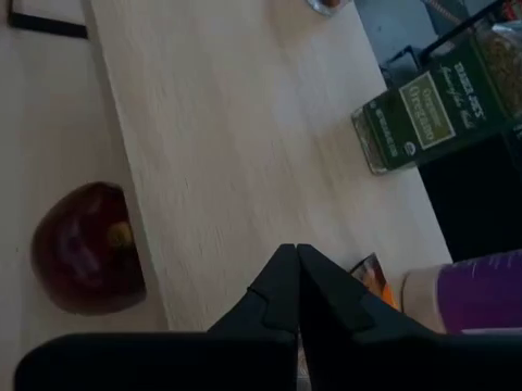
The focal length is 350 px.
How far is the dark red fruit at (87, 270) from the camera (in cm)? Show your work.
Real size ≈ 6.2 cm
Opposite edges: (69, 193), (98, 314)
Size in pixels = √((98 − 69)² + (314 − 193)²) = 124 px
Distance from the camera = focal length × real size / size in pixels = 350 × 6.2 / 124 = 17.5 cm
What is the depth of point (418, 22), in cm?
311.8
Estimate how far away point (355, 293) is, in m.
0.071
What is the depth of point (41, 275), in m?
0.172
